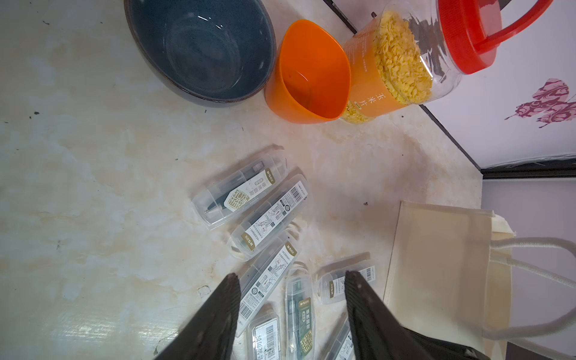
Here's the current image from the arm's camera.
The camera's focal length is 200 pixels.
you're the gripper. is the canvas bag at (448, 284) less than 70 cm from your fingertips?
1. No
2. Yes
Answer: 2.
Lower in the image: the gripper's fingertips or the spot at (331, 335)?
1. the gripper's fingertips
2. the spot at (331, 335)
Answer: 2.
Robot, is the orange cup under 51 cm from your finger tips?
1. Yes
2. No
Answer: 1.
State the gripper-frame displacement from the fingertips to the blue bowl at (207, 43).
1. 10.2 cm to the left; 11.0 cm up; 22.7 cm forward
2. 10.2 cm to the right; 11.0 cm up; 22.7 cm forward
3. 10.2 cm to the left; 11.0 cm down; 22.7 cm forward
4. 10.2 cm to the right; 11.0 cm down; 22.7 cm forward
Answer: 1.
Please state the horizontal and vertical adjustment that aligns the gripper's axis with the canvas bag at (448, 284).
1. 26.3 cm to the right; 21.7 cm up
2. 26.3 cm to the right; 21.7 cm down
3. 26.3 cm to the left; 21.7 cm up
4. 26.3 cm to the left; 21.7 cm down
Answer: 2.
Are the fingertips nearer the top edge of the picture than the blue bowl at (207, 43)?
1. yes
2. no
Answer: 2.
